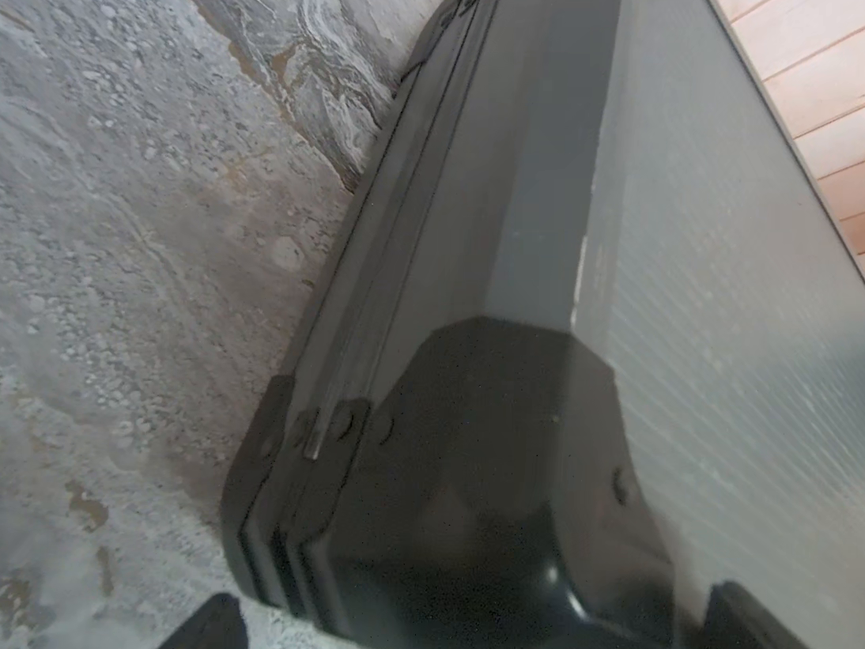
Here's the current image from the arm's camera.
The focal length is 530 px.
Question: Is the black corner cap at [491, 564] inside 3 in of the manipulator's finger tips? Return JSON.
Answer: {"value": true}

